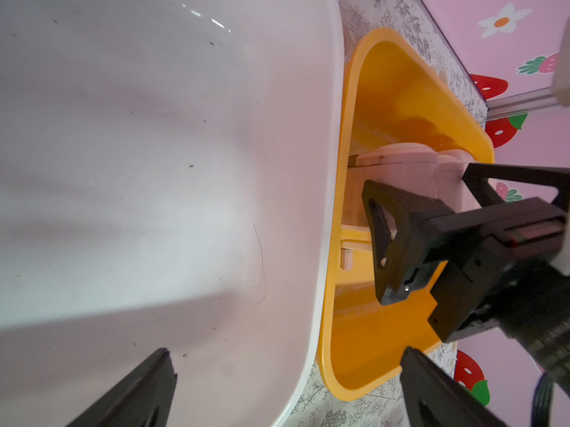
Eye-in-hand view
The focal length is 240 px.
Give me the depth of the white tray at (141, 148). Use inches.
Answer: It's roughly 5.6 inches from the lens.
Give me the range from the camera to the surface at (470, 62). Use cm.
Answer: 46.0 centimeters, roughly.
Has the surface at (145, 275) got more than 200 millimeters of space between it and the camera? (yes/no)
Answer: No
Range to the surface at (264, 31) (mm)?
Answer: Somewhere near 163 millimeters.
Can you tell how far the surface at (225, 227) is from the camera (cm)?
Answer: The surface at (225, 227) sits about 17.4 centimeters away.
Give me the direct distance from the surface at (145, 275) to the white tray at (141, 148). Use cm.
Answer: ~7.1 centimeters
